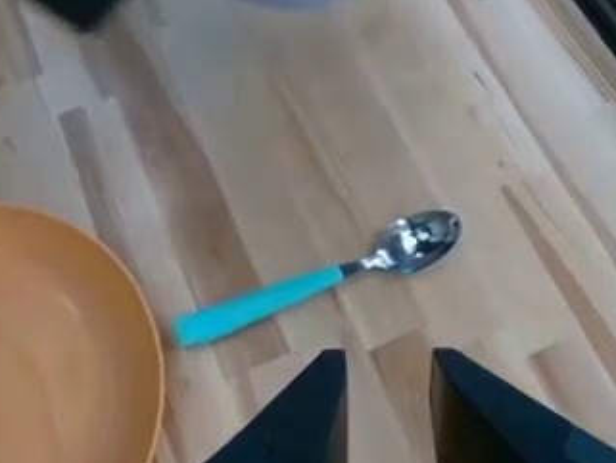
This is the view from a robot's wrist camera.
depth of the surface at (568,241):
420 mm
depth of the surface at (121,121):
463 mm
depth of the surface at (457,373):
92 mm
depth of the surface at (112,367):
385 mm
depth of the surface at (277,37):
494 mm
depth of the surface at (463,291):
406 mm
